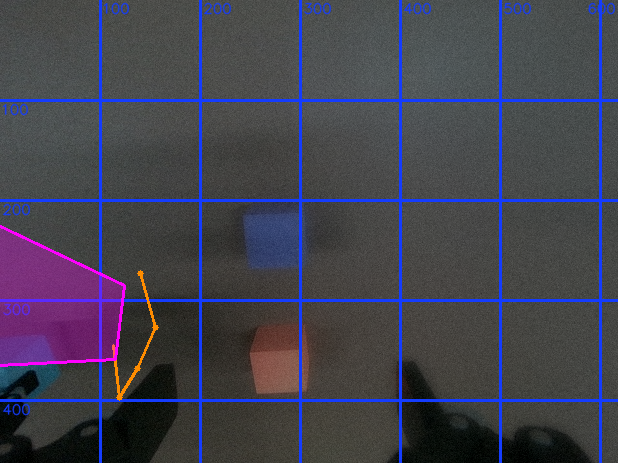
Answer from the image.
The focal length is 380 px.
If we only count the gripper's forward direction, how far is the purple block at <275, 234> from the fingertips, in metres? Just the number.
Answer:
0.231
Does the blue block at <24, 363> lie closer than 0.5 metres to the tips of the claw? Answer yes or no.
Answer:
Yes
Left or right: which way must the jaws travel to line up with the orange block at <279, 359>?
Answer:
left
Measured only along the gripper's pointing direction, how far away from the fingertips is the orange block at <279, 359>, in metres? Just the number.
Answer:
0.264
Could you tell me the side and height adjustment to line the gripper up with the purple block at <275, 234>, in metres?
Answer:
left: 0.024; up: 0.031
